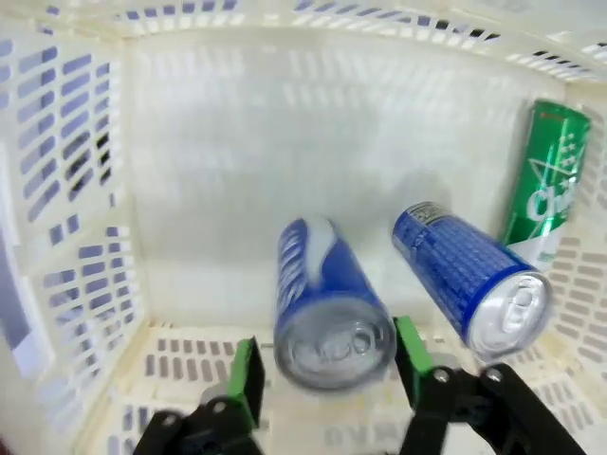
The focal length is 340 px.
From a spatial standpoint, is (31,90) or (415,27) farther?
(415,27)

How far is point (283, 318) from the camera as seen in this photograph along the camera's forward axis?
0.468 feet

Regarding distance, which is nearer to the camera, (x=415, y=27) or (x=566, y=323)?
(x=415, y=27)

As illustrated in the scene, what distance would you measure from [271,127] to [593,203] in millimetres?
263

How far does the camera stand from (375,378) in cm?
14.1

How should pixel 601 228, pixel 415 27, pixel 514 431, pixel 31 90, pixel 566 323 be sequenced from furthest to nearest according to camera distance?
pixel 566 323 → pixel 601 228 → pixel 415 27 → pixel 31 90 → pixel 514 431

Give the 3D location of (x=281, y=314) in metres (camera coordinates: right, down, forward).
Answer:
(-0.010, 0.036, 0.148)

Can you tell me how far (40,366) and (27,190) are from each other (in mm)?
86

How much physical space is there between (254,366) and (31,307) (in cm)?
11.2

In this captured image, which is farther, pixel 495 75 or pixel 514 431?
pixel 495 75

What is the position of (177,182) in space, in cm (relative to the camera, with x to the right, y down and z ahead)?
(-9.5, -3.8, 24.5)

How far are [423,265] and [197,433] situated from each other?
0.17m

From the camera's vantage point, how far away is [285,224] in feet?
0.85

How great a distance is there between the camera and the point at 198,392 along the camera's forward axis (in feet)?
0.70

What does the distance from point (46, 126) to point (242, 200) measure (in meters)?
0.15

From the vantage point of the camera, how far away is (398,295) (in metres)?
0.28

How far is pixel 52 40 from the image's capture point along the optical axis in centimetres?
11.7

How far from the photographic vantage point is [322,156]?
0.24m

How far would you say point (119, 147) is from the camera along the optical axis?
0.22 m

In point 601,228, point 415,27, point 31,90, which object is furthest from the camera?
point 601,228

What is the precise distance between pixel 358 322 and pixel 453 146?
0.565 ft

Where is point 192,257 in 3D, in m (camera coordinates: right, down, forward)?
(-0.091, 0.020, 0.266)

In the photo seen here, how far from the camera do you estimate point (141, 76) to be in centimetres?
21.4
